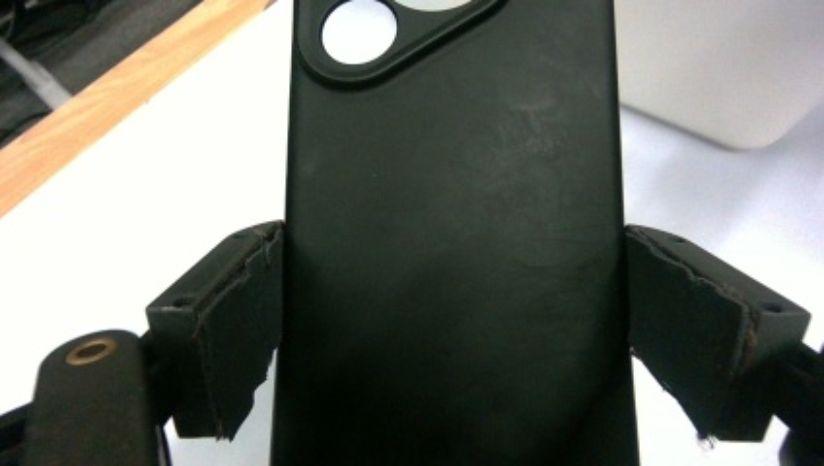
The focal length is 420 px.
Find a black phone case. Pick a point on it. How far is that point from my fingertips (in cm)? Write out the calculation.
Where the fingertips would meet: pixel (450, 258), depth ≈ 11.2 cm
Black phone case: pixel (453, 354), depth ≈ 8.0 cm
Forward = object depth - fingertip depth = 8.0 - 11.2 = -3.2 cm
Right of the fingertips ≈ -0.2 cm
Down from the fingertips ≈ 1.6 cm
Total distance = √(forward² + right² + down²) = √((-3.2)² + (-0.2)² + 1.6²) = 3.6 cm
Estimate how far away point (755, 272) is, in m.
0.198
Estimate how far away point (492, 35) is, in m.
0.086
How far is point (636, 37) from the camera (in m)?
0.210
